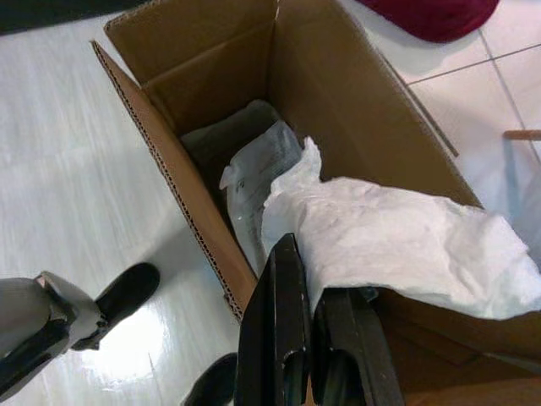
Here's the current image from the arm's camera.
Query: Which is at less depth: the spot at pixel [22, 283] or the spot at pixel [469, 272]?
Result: The spot at pixel [469, 272].
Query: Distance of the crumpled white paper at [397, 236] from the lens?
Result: Approximately 0.082 metres.
